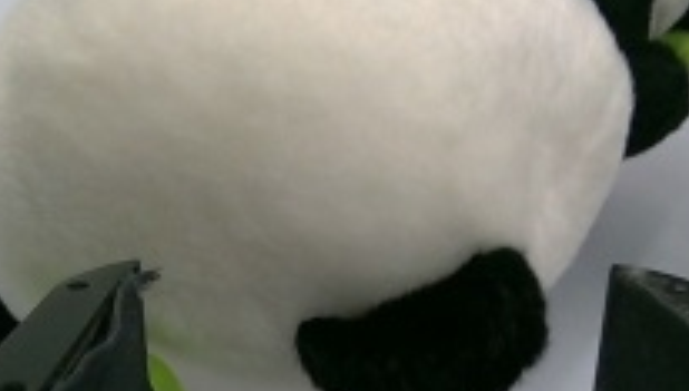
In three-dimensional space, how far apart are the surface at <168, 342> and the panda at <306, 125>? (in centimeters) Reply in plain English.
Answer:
The surface at <168, 342> and the panda at <306, 125> sit about 5.3 cm from each other.
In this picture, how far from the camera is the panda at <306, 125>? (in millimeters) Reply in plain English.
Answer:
Seen from the camera, the panda at <306, 125> lies at a depth of 128 mm.
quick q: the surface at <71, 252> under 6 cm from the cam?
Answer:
no
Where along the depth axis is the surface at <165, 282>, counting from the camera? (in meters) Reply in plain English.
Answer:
The camera sees the surface at <165, 282> at a depth of 0.139 m.
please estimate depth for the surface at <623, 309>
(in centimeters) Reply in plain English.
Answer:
From the lens, the surface at <623, 309> is about 9.4 cm away.
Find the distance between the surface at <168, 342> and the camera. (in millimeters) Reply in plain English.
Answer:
The surface at <168, 342> has a depth from the camera of 143 mm.
